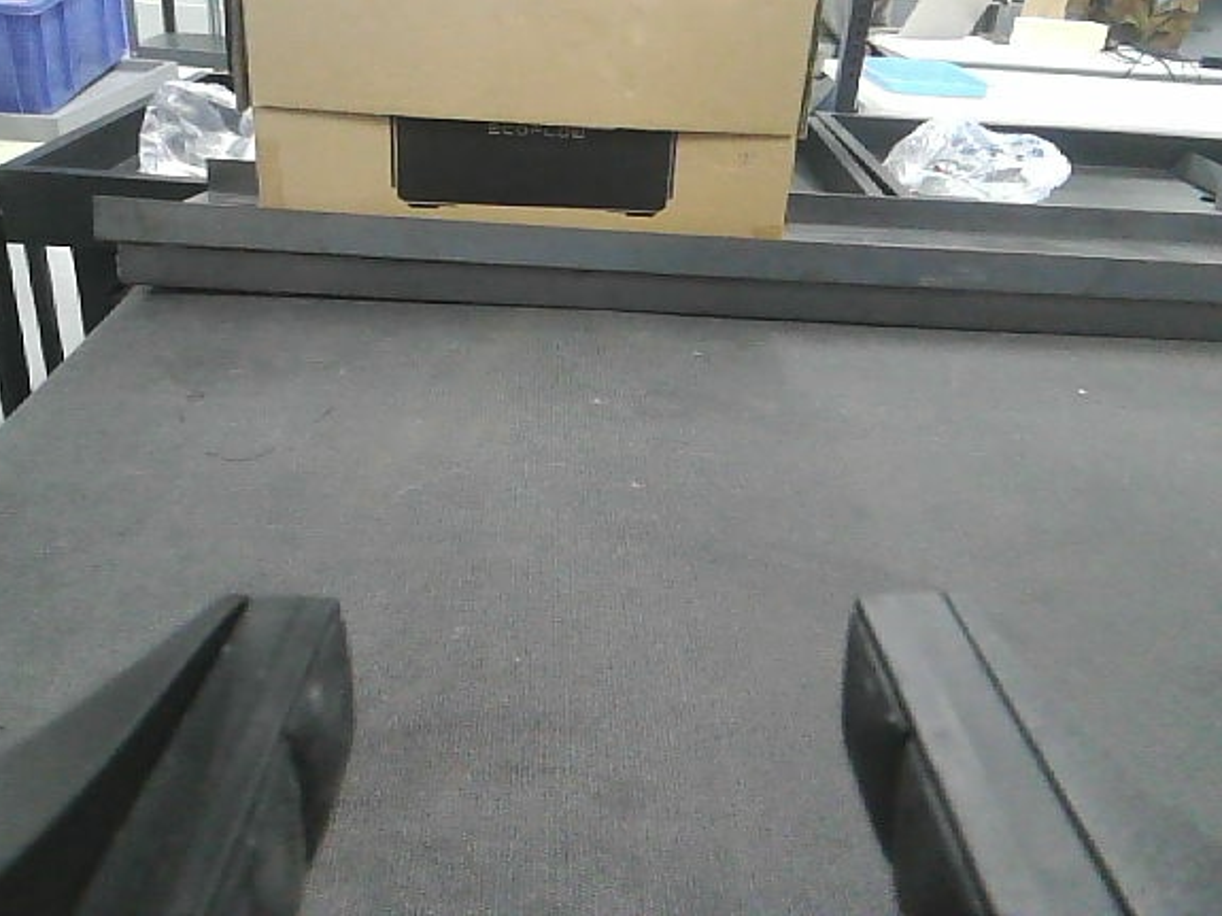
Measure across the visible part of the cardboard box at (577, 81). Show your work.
Actual span ~ 45.3 cm
Edge pixels: (250, 60), (803, 97)
Apparent span = sqrt((803 - 250)**2 + (97 - 60)**2) = 554 px
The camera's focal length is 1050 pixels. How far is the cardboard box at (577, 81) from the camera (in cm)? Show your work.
Depth = focal length * actual span / apparent span = 1050 * 45.3 / 554 = 85.9 cm
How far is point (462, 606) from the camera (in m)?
0.57
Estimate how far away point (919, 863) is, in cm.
8.4
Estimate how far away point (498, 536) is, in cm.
62.8
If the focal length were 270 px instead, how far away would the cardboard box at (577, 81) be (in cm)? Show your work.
Depth = focal length * actual span / apparent span = 270 * 45.3 / 554 = 22.1 cm
